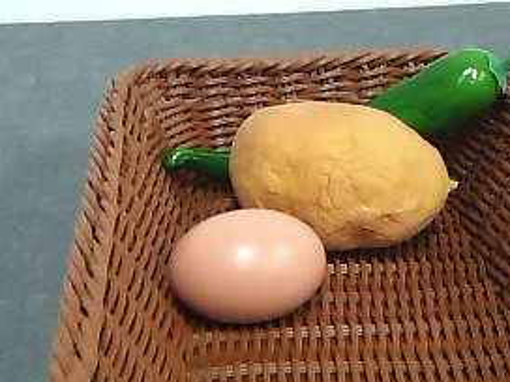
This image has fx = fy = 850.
For a 11 centimeters opening, is the smooth pale egg narrow enough?
Answer:
yep
How far away from the viewer does the glossy green pepper at pixel (460, 81) sit? Reply in plain English.
Answer:
38.9 centimeters, roughly.
Can you tell how far the smooth pale egg is from the camera? Reply in plain English.
Answer:
Close to 31.2 centimeters.
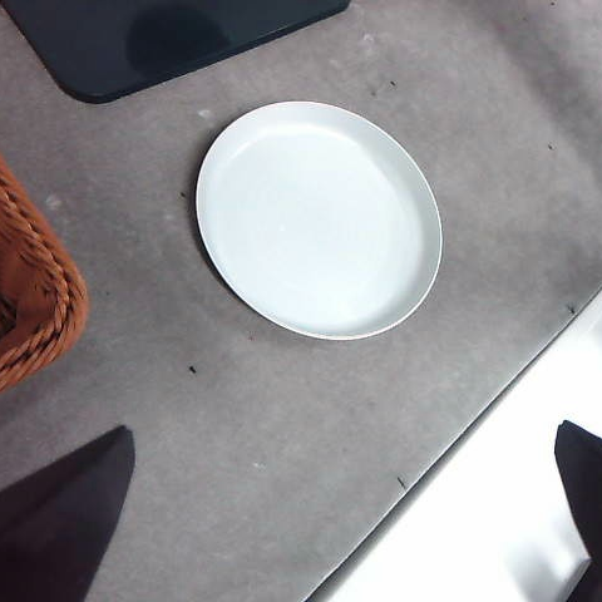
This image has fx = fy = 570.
For a 50 centimeters opening, is the white round plate narrow enough?
Answer:
yep
How far away from the viewer does the white round plate sit? Reply in plain English.
Answer:
42.6 centimeters, roughly.
Can you tell how far the brown wicker basket is from the camera? Reply in plain English.
Answer:
Close to 32.4 centimeters.
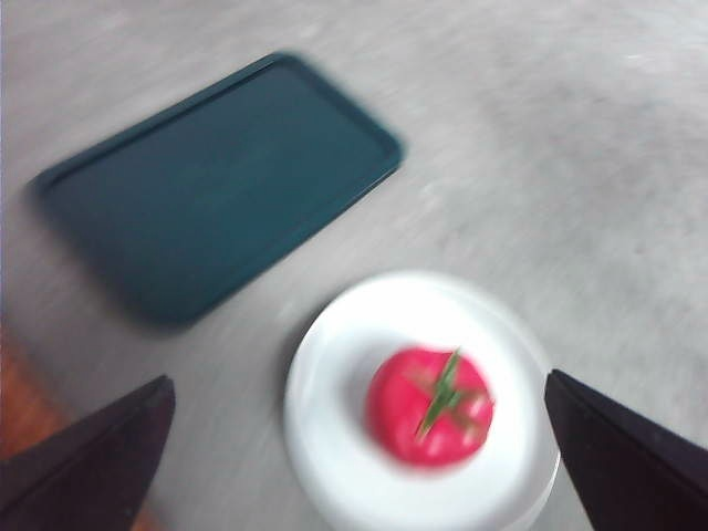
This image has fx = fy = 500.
For a 4 centimeters opening, is the tomato narrow enough?
Answer:
nope
How far away from the viewer does the tomato sit? Reply in plain English.
Answer:
28.3 centimeters, roughly.
Can you tell how far the white round plate is from the camera? Reply in plain English.
Answer:
Close to 31.5 centimeters.
